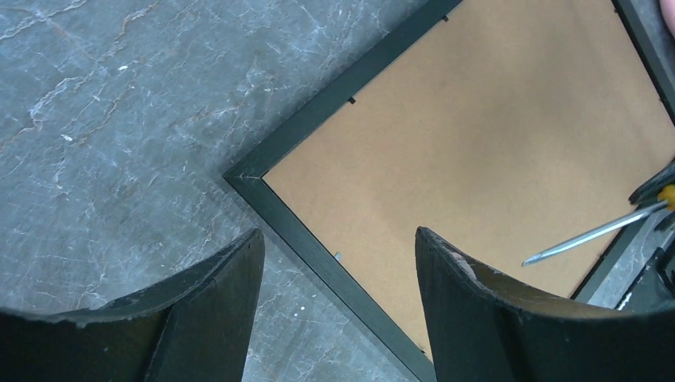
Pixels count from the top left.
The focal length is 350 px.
Query: Ignoring left-right and up-down, how far ahead of the fingers along the gripper's axis is the screwdriver seen at column 638, row 216?
A) 112 millimeters
B) 36 millimeters
C) 63 millimeters
Result: B) 36 millimeters
Query: The screwdriver seen at column 638, row 216 left of the gripper?
A) No
B) Yes
Result: A) No
